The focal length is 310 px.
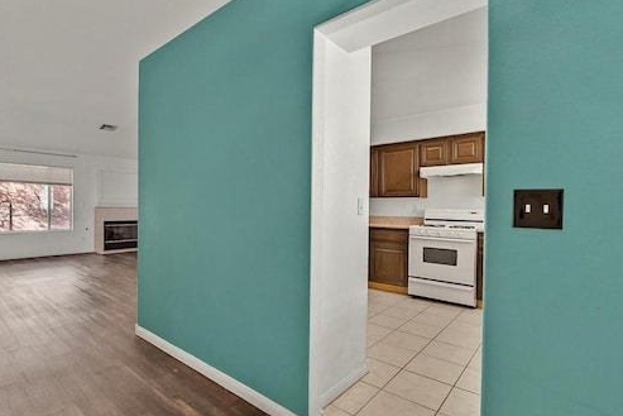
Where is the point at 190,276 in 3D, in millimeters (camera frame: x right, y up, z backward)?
(-961, -537, -2413)

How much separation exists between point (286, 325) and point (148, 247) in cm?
174

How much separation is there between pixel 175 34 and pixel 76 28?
0.82m

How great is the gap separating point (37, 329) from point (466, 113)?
574 cm

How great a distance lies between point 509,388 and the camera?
113 centimetres

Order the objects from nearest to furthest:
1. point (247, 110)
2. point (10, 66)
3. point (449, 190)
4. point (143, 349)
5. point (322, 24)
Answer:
point (322, 24) < point (247, 110) < point (143, 349) < point (10, 66) < point (449, 190)

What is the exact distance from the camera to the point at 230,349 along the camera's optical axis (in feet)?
6.89

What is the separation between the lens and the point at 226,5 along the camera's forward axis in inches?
85.3

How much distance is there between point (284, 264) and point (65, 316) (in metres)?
3.11

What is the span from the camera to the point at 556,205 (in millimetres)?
1060

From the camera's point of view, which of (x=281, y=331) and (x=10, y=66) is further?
(x=10, y=66)

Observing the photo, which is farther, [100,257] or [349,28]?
[100,257]

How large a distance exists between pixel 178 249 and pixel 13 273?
207 inches

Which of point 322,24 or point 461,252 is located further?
point 461,252

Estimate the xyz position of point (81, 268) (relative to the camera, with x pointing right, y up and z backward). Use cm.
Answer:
(-456, -120, -596)

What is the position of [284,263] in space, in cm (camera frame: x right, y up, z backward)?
(-16, -33, -183)

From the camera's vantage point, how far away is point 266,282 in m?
1.91

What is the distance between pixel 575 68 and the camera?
103 cm

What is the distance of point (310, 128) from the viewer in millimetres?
1716

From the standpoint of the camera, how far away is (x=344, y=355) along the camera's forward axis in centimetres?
214

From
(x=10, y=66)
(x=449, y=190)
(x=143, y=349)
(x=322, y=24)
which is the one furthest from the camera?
(x=449, y=190)

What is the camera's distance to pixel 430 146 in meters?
4.77

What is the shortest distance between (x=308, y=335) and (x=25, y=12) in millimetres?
3136
